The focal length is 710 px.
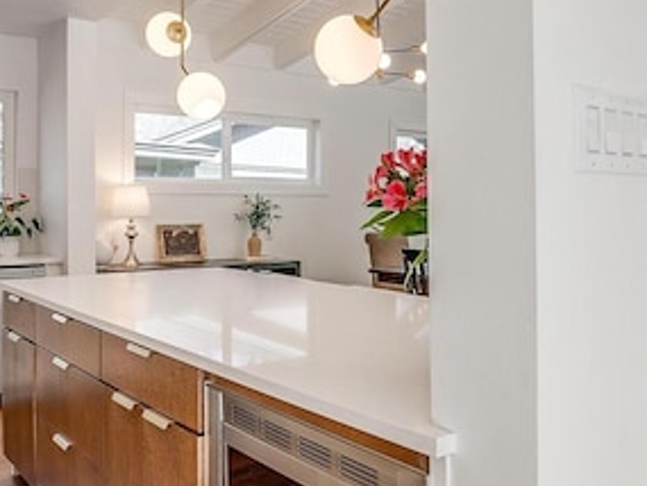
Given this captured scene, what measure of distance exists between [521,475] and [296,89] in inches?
227

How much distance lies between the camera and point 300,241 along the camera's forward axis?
650 cm

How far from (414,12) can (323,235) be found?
2166mm

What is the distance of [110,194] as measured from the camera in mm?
5419

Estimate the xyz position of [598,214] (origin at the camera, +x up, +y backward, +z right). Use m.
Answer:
(0.04, -0.98, 0.39)

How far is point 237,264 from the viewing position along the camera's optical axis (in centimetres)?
574

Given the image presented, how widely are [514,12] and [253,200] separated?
5.33 metres

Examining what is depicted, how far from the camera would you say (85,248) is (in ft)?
15.4

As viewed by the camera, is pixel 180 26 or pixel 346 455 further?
pixel 180 26

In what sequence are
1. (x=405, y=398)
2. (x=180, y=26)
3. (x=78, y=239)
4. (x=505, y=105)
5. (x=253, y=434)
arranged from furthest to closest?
(x=78, y=239) > (x=180, y=26) > (x=253, y=434) > (x=405, y=398) > (x=505, y=105)

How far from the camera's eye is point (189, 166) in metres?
5.93

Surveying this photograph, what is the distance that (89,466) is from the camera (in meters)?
2.24

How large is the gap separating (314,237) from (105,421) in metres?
4.57

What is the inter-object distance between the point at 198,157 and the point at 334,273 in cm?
171

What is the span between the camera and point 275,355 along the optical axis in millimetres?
1592

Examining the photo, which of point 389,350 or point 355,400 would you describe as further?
point 389,350

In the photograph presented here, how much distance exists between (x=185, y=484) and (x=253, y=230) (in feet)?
14.8

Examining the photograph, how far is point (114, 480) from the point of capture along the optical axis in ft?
6.75

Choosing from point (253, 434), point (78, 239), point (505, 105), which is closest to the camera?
point (505, 105)

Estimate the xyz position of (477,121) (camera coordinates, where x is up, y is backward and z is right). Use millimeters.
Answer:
(167, -956, 213)

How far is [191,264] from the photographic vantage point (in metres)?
5.65

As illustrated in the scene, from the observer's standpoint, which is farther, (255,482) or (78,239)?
(78,239)

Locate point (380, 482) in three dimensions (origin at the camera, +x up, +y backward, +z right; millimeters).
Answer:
(-379, -1141, 94)
